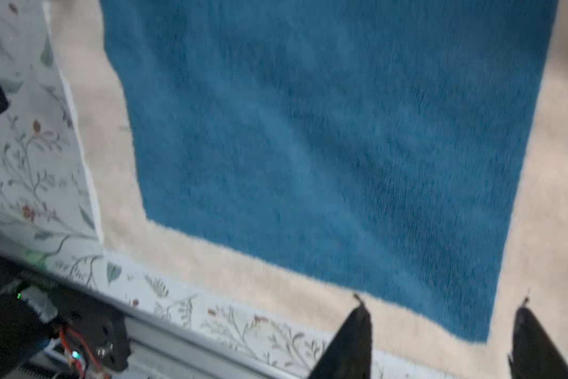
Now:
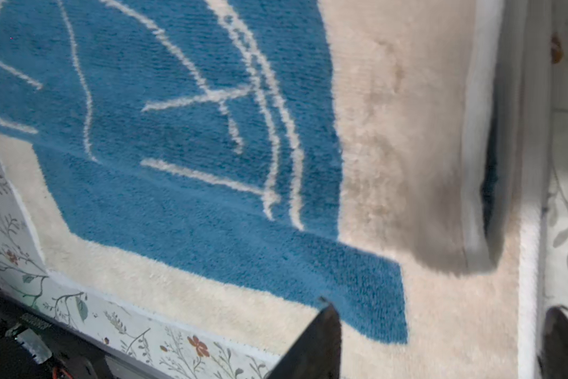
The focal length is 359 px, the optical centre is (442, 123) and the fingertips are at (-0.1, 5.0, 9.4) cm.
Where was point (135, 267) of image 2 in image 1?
[223, 259]
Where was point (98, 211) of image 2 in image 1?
[194, 208]
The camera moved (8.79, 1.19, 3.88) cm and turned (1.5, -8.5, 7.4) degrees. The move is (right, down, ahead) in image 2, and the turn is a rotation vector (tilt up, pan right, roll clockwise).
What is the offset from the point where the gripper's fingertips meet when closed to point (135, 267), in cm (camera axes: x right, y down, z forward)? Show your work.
Same point in image 1: (223, 259)
Lens distortion: small
Corrected for the turn = (223, 259) rotated by (-1.5, 8.5, -7.4) degrees = (307, 282)
Disparity in x = 307 − 135 = 172 px
Pixels from centre = 307 − 442 = -135 px
Depth = (focal length × move right − pixels from centre × move ahead) / disparity = (359 × 8.79 − (-135) × 3.88) / 172 = (3155.61 − (-523.8)) / 172 = 3679.41 / 172 = 21.4 cm
Right of the camera ≈ -18.3 cm
Down from the camera ≈ 8.1 cm
From the fingertips = (right, down, depth) − fingertips = (-18.3, 8.1, 21.4) − (-0.1, 5.0, 9.4) = (-18.2, 3.1, 12.0) cm
Between the fingers? no
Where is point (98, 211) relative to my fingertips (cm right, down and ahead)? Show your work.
Same point in image 1: (194, 208)
Lens distortion: small
Corrected for the turn = (194, 208) rotated by (-1.5, 8.5, -7.4) degrees = (276, 236)
Disparity in x = 276 − 98 = 178 px
Pixels from centre = 276 − 442 = -166 px
Depth = (focal length × move right − pixels from centre × move ahead) / disparity = (359 × 8.79 − (-166) × 3.88) / 178 = (3155.61 − (-644.08)) / 178 = 3799.69 / 178 = 21.3 cm
Right of the camera ≈ -20.5 cm
Down from the camera ≈ 5.0 cm
From the fingertips = (right, down, depth) − fingertips = (-20.5, 5.0, 21.3) − (-0.1, 5.0, 9.4) = (-20.4, 0.0, 11.9) cm
Between the fingers? no
